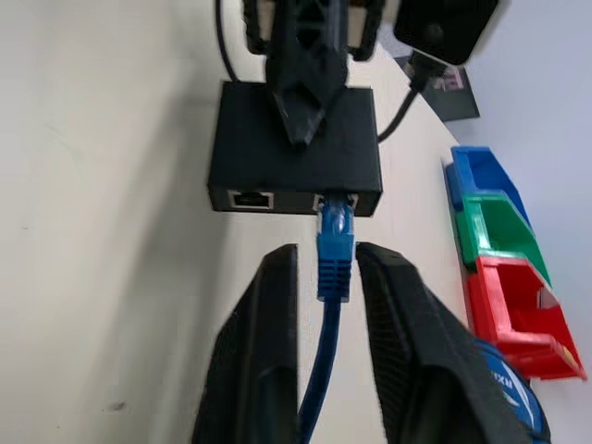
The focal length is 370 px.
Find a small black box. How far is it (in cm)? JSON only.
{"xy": [260, 175], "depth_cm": 11.0}
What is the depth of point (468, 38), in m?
0.16
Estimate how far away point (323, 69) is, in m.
0.12
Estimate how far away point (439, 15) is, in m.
0.16
